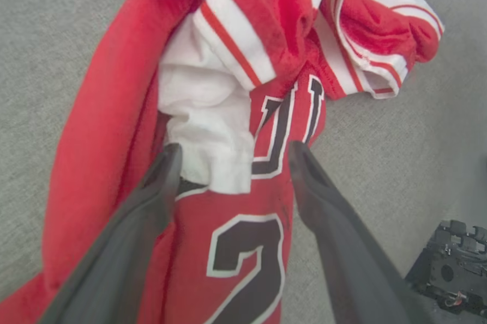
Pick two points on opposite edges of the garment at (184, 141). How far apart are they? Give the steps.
Physical size ~ 10.8 cm
Edges: (82, 83), (292, 202)
Size in pixels = sqrt((292 - 82)**2 + (202 - 83)**2) = 241 px
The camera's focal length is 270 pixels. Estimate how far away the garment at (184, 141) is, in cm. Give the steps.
Depth = focal length * physical size / size in pixels = 270 * 10.8 / 241 = 12.1 cm
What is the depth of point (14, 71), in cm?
14.3
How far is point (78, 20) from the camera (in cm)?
16.0
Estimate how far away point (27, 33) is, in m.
0.151
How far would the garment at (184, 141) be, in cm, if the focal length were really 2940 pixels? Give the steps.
Depth = focal length * physical size / size in pixels = 2940 * 10.8 / 241 = 131.8 cm
